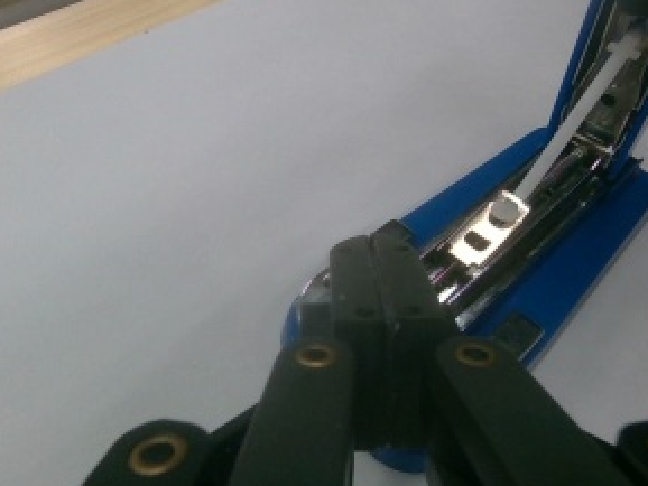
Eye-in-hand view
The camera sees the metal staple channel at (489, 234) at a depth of 12.7 cm.
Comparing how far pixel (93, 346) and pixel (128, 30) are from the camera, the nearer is pixel (93, 346).
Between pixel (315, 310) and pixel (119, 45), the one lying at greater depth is pixel (119, 45).
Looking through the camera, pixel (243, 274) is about 15.4 cm away.
